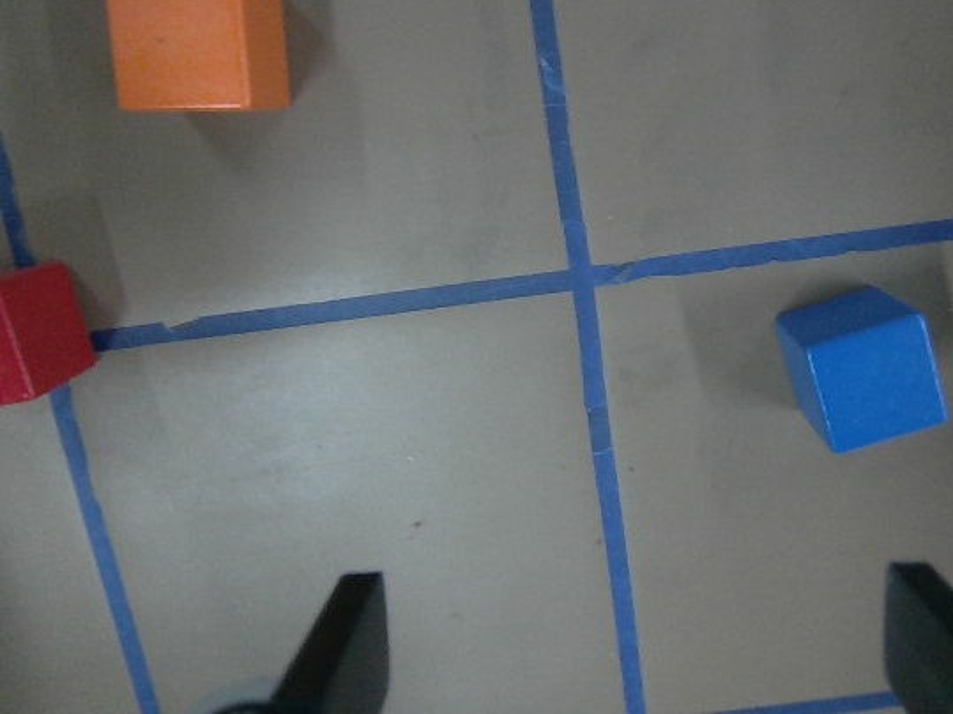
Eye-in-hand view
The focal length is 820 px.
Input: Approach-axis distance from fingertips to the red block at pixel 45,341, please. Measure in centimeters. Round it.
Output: Around 19 cm to go.
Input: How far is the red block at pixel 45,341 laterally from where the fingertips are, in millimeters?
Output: That's 233 mm left.
